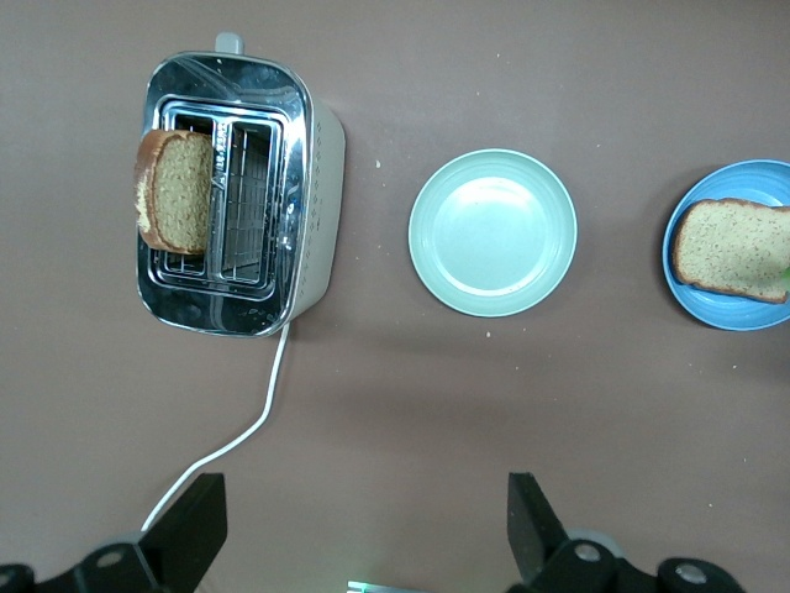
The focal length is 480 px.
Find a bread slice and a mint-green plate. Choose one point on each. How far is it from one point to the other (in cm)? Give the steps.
Bread slice: pixel (174, 159), depth ≈ 39.6 cm
Mint-green plate: pixel (491, 225), depth ≈ 58.1 cm
Difference across the image ≈ 30.1 cm
Depth difference = 58.1 − 39.6 = 18.5 cm
Total distance = √(difference across the image² + depth difference²) = √(30.1² + 18.5²) = 35.3 cm
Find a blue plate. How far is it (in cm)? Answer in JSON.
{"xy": [760, 182], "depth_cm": 55.3}
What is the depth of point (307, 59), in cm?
57.1
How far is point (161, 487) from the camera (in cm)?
67.9
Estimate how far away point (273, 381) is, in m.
0.635
